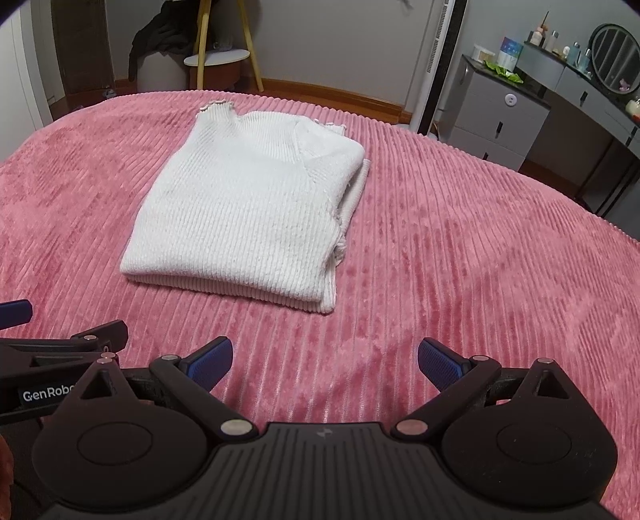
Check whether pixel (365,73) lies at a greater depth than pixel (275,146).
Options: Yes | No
Yes
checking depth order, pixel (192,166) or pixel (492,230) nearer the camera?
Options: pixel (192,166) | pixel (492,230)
pixel (192,166)
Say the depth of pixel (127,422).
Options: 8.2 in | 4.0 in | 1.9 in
1.9 in
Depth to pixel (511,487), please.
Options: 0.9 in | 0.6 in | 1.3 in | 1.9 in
1.3 in
